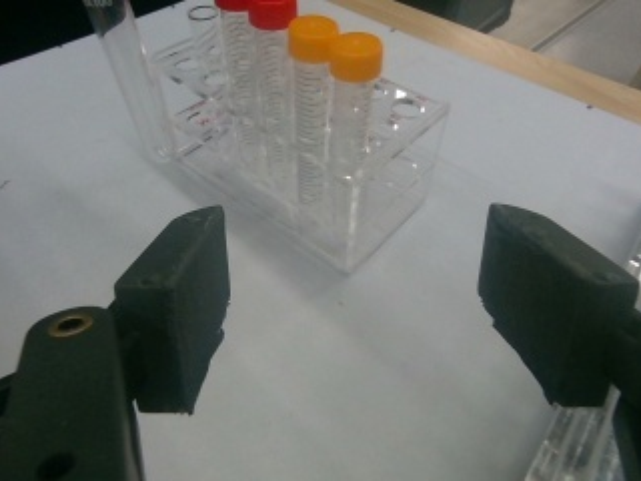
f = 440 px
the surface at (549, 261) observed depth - 7.8 cm
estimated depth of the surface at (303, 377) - 20.6 cm
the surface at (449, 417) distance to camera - 19.5 cm
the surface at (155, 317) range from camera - 7.1 cm
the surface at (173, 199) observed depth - 28.0 cm
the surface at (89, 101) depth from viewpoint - 34.9 cm
